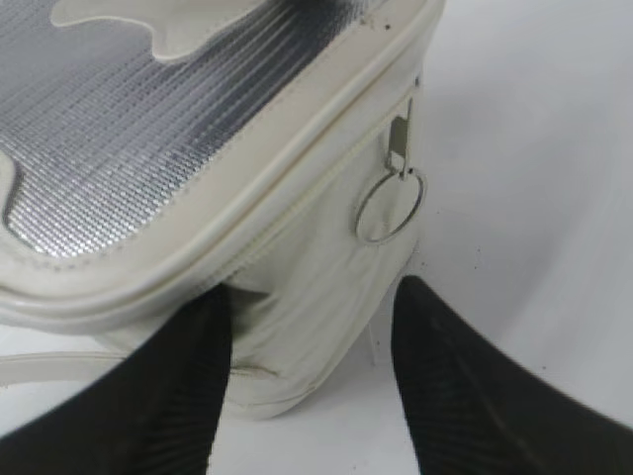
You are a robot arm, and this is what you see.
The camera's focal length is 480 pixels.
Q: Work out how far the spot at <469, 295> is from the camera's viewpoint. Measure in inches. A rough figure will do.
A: 9 inches.
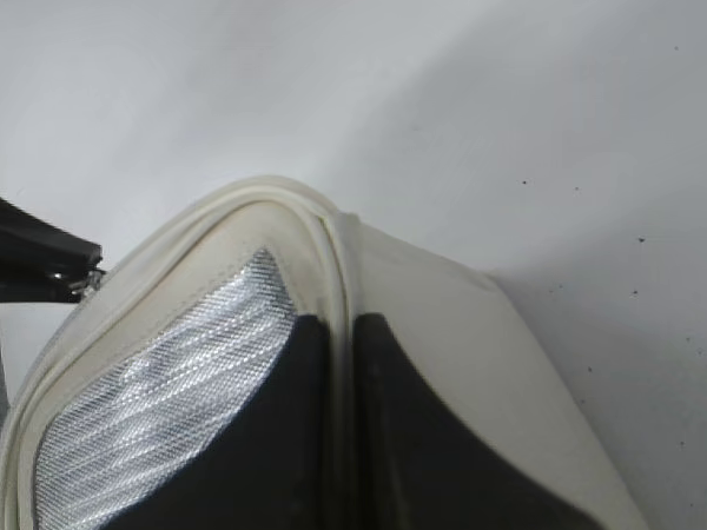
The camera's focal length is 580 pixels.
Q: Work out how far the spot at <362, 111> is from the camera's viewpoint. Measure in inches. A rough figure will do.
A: 11 inches.
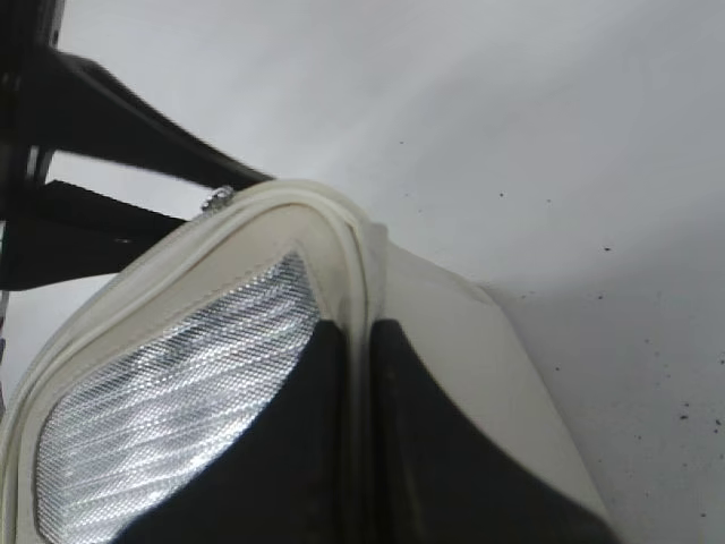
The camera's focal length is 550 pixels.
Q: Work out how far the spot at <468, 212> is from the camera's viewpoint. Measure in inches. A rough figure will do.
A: 10 inches.
